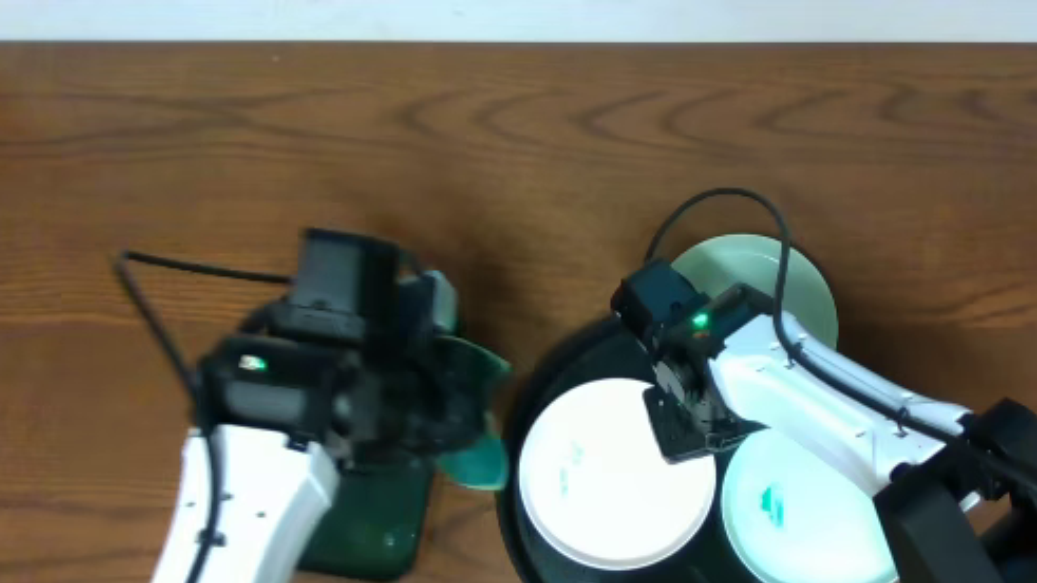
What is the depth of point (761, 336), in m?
0.623
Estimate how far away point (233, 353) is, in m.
0.507
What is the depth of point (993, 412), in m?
0.495
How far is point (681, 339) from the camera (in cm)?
65.6
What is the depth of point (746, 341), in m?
0.626
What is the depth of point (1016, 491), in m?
0.526
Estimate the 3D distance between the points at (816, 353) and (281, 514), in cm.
32.3
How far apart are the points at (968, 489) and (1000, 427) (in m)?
0.047
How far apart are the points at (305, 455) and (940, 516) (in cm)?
31.5
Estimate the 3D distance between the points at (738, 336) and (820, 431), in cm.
10.1
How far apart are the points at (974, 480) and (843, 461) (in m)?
0.072
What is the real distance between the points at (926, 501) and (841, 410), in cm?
8.8
